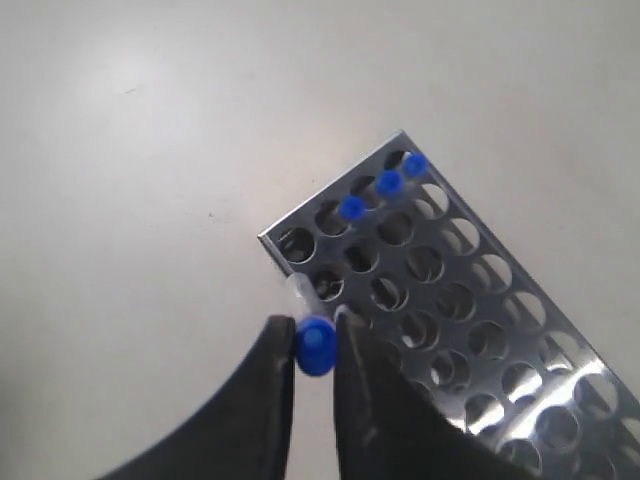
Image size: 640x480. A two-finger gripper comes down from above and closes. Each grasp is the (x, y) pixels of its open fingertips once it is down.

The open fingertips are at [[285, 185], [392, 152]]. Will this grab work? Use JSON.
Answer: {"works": false, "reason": "finger_hits_object"}

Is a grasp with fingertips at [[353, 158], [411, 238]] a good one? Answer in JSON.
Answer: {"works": true}

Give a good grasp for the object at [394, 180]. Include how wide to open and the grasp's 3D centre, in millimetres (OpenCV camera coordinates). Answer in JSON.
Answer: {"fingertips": [[378, 164], [414, 213]], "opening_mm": 35, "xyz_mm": [44, -18, 277]}

